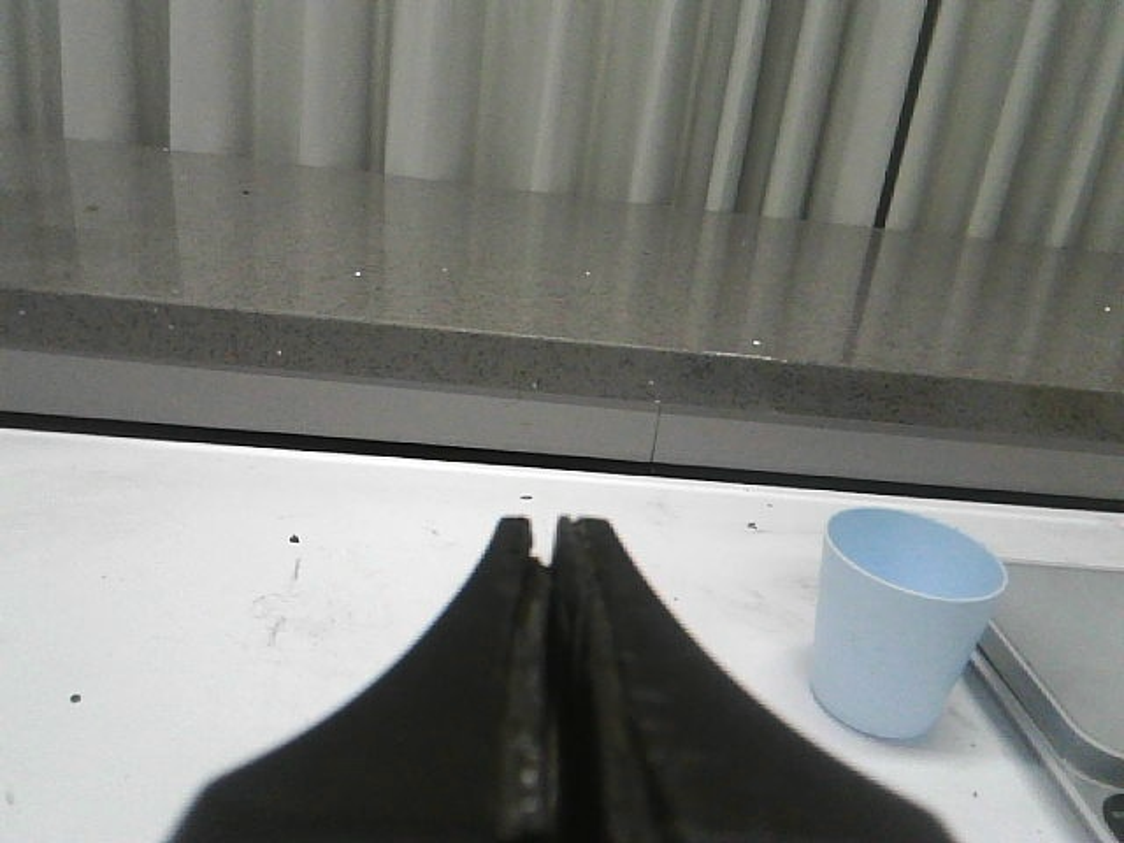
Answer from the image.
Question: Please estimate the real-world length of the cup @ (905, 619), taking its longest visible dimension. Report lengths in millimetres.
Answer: Roughly 103 millimetres.

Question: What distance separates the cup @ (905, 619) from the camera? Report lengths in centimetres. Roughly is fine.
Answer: Roughly 36 centimetres.

